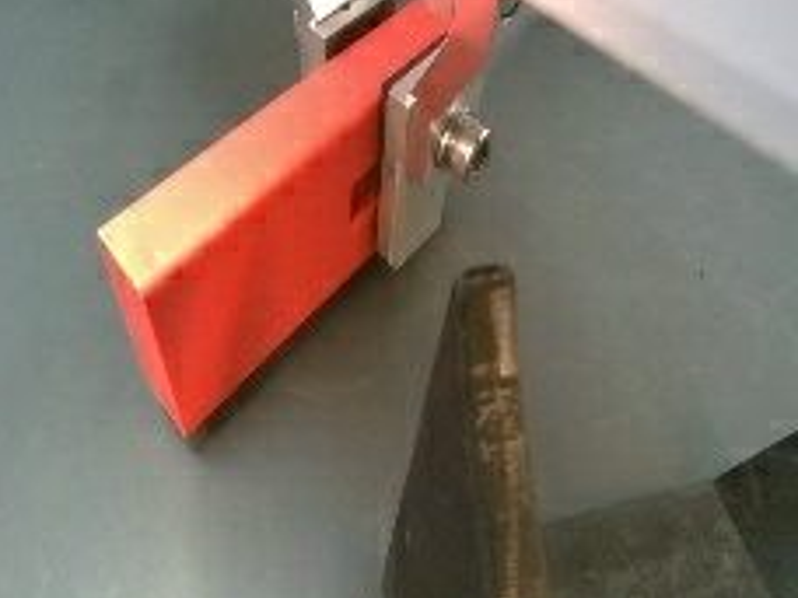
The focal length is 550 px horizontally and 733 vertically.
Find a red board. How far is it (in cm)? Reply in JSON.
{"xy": [225, 257], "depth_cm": 10.9}
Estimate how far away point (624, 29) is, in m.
0.066
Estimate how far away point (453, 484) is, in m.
0.062
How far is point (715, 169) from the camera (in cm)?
18.1
